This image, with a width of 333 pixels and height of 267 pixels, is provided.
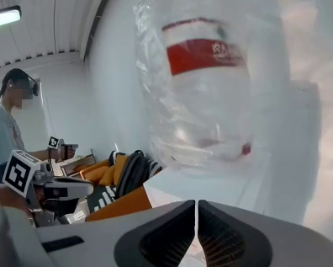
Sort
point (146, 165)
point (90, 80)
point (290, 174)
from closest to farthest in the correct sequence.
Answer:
point (290, 174) < point (146, 165) < point (90, 80)

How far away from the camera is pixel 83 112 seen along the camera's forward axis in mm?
2631

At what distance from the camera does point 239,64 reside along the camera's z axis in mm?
203

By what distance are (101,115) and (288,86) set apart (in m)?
2.589

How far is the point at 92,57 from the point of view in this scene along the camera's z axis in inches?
88.78

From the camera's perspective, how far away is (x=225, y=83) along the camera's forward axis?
0.690 feet

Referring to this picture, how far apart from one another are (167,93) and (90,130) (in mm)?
2936

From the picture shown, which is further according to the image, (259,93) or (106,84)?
(106,84)

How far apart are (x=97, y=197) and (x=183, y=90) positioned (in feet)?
5.079

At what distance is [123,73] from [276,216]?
157.1 centimetres

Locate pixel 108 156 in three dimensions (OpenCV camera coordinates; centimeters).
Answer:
(-124.1, 46.7, 270.5)

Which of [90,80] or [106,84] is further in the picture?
[90,80]

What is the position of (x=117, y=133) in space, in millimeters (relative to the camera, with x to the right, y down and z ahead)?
(-705, -3, 1845)

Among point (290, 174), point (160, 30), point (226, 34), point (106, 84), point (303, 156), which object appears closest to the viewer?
point (226, 34)

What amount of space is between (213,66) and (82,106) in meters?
3.110

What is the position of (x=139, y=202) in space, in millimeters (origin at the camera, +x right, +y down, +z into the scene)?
(-223, 510, 901)

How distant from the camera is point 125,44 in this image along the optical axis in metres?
1.062

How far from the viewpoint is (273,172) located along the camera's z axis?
0.354 m

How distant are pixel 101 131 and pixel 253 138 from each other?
116.89 inches

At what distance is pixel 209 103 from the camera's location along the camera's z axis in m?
0.227

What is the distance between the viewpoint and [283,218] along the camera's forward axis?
339 mm

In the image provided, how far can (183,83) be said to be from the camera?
0.732ft

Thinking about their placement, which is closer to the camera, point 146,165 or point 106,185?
point 146,165
